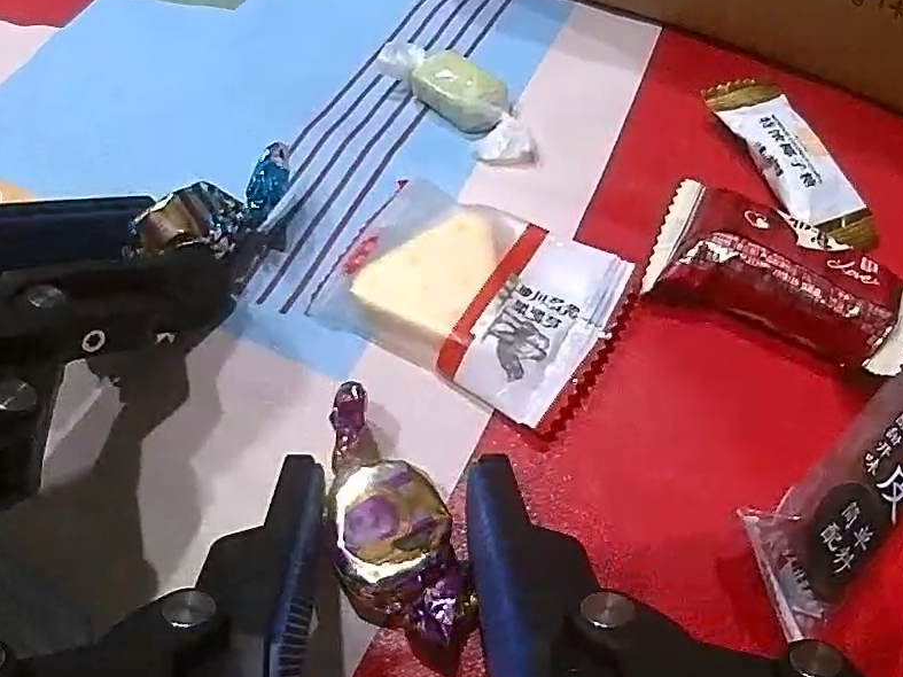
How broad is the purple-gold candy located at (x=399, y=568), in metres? Around 0.019 metres, I'd say.
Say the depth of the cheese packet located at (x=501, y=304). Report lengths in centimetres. Its depth is about 14.2 centimetres.
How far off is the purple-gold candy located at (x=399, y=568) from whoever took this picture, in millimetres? Depth: 108 millimetres.
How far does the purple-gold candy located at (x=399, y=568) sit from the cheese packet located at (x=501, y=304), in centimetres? Roughly 5.8 centimetres.
